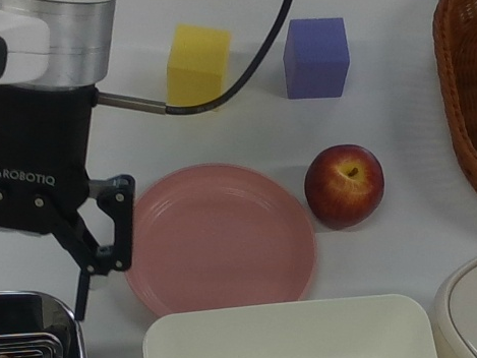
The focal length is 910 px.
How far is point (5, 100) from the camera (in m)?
0.52
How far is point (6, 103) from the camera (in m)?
0.52
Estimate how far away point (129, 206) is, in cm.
57.6
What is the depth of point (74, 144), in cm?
54.3
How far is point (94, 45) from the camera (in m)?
0.51
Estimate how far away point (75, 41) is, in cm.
50.0
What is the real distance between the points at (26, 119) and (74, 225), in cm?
9.8
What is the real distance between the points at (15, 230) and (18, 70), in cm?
12.1
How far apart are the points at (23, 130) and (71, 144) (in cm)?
3.1
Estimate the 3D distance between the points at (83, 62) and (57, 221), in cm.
10.7
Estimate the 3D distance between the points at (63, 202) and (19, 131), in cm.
6.3
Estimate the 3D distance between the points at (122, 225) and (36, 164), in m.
0.07
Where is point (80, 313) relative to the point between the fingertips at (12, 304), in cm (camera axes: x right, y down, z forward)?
4.8, 0.6, -1.0
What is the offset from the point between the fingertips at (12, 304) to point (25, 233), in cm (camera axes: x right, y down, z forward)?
1.6, -4.6, -3.7
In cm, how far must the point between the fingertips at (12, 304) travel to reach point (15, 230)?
6.3
